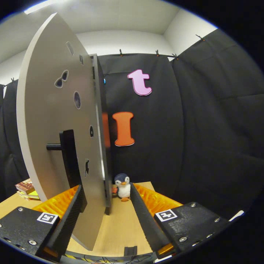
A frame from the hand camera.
Query: Tell me how much more distant the spot at x=162, y=103 is than the toy penguin at pixel x=122, y=186. Use inches.
Result: 10.7 in.
Query: What depth does the camera see the spot at x=177, y=116 at? Use inches.
Result: 38.7 in.
Query: Looking at this photo, is the spot at x=186, y=117 or the spot at x=119, y=216 farther from where the picture was taken?
Result: The spot at x=186, y=117.
Query: How far are the spot at x=158, y=109 and the toy penguin at pixel x=122, y=186 from each other? Use inches.
Result: 28.2 in.
Query: How far is the spot at x=119, y=133 from where the picture was taken? Use inches.
Result: 36.8 in.
Query: If I'm looking through this camera, how far away is the spot at x=158, y=109? Use inches.
Result: 37.7 in.
Query: Say how far the spot at x=177, y=116 is from the spot at x=186, y=117. Use inches.
Result: 3.4 in.
